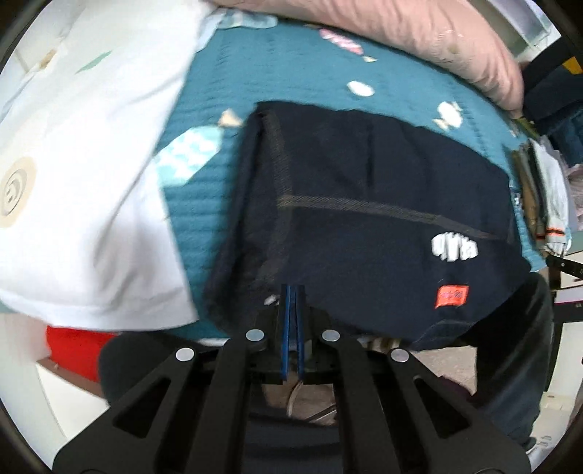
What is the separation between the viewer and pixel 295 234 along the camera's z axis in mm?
207

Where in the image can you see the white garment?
(84,182)

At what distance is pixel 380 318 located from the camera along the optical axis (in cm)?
21.1

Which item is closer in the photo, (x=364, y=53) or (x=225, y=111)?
(x=225, y=111)

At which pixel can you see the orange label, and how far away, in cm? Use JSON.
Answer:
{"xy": [451, 296], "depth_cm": 22.9}

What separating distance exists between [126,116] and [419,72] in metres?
0.584

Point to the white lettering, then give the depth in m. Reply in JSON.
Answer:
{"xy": [454, 249], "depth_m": 0.241}

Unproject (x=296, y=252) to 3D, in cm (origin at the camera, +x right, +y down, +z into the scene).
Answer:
(0.4, 1.3, 20.3)

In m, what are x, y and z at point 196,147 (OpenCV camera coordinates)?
(-0.110, -0.105, 0.228)

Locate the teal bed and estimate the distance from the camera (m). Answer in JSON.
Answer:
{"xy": [204, 204], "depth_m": 0.219}

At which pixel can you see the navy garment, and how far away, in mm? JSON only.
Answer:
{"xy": [383, 204], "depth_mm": 238}

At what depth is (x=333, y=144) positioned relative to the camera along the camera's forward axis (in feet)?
0.805

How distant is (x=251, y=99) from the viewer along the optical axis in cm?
25.1

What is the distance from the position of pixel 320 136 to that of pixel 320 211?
96 mm

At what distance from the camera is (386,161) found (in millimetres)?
256

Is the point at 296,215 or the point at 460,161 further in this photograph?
the point at 460,161

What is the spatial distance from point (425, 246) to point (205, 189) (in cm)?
26.0

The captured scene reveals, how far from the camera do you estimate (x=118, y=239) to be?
0.186m

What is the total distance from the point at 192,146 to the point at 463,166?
40.8cm

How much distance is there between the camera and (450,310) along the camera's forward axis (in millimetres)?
227

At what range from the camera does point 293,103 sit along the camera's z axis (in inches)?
9.61
